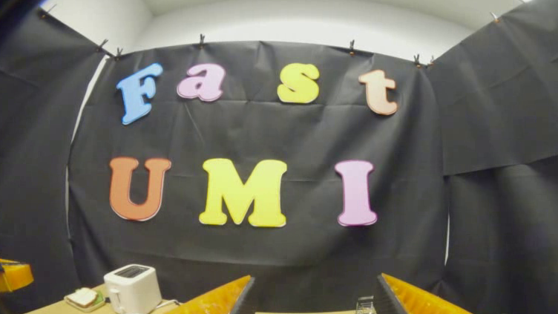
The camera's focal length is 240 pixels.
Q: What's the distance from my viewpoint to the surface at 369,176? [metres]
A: Approximately 0.959 m.
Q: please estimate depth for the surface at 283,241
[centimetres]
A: 89.9 cm, roughly.
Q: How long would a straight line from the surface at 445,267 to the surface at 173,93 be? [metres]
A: Roughly 1.640 m in a straight line.
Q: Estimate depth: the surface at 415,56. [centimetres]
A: Depth: 129.8 cm.
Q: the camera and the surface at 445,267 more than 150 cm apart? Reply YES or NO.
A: NO.
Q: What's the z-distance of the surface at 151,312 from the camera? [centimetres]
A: Estimated at 59.6 cm.
